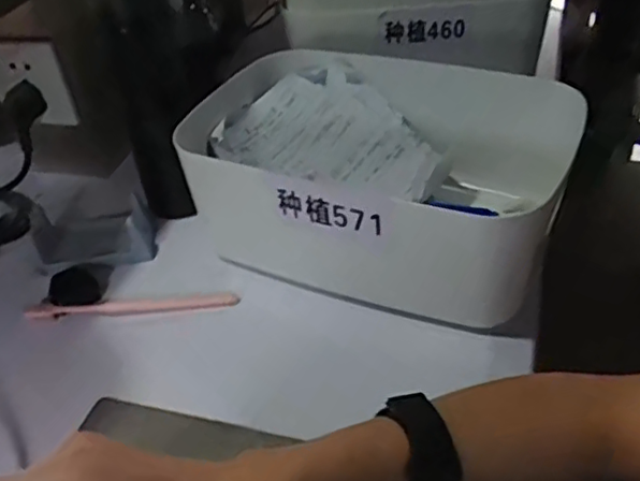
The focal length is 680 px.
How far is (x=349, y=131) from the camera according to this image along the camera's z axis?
61.9 centimetres

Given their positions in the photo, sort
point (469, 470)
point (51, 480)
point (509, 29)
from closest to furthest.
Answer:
point (51, 480)
point (469, 470)
point (509, 29)

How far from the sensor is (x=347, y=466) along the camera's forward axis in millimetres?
334

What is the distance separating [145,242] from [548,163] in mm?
360

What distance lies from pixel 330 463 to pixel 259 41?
912mm

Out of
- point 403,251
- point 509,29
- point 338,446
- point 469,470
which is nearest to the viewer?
point 338,446

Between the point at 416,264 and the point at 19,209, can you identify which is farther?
the point at 19,209

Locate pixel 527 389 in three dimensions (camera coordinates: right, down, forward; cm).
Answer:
(12.1, 8.6, 39.4)

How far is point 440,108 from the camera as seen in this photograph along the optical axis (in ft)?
2.119

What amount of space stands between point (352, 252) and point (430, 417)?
0.160m

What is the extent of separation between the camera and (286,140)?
617 millimetres

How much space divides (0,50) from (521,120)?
482 mm

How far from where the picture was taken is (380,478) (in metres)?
0.343

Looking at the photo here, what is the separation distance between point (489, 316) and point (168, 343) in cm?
25.4

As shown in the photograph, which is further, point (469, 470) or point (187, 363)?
point (187, 363)

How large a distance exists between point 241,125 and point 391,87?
0.141 metres

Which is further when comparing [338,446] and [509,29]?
[509,29]

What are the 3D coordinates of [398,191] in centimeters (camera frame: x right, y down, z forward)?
(6.7, -4.1, 57.3)

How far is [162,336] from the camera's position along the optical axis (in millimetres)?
548

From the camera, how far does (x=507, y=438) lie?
38.7 cm

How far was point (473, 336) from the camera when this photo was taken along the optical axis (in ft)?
1.682

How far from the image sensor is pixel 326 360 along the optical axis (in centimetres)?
54.3

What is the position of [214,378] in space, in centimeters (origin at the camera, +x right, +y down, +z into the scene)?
(-8.6, 11.2, 55.3)
